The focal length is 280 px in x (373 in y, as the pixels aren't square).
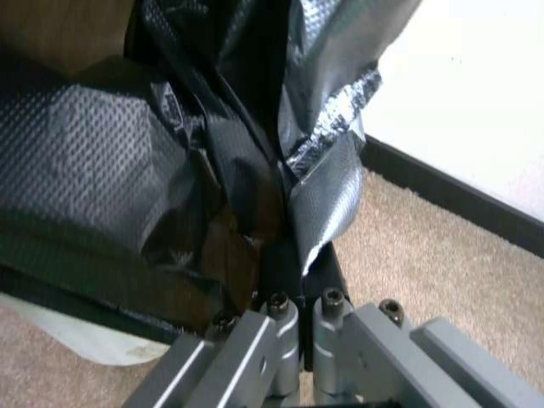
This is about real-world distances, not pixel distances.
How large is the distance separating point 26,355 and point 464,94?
1.975 feet

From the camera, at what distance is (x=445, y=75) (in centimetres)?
39.8

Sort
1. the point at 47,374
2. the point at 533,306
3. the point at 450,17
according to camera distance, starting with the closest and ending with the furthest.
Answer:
the point at 47,374
the point at 450,17
the point at 533,306

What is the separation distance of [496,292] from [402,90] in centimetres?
31.2

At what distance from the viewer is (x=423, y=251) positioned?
0.464m

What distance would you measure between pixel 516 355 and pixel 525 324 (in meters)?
0.059

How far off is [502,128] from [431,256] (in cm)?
18.5

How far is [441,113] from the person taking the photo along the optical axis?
434 mm

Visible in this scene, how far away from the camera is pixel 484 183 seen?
49.3 centimetres

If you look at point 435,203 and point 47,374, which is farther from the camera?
point 435,203

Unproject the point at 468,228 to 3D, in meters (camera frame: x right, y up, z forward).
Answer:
(0.378, -0.033, 0.519)

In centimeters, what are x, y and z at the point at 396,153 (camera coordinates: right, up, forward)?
(22.0, 7.0, 48.0)

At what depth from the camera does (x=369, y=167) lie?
498 mm

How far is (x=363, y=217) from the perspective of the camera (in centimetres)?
46.4

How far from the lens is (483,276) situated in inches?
18.70

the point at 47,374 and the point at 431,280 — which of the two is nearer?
the point at 47,374

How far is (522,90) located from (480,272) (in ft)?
0.762

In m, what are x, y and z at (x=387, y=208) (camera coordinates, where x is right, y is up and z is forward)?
(0.206, -0.004, 0.485)

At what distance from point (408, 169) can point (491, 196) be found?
0.152 metres

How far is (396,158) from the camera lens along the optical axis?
0.483 metres

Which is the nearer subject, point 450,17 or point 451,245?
point 450,17

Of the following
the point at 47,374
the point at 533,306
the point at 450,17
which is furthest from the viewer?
the point at 533,306

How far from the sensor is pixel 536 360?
1.400 feet
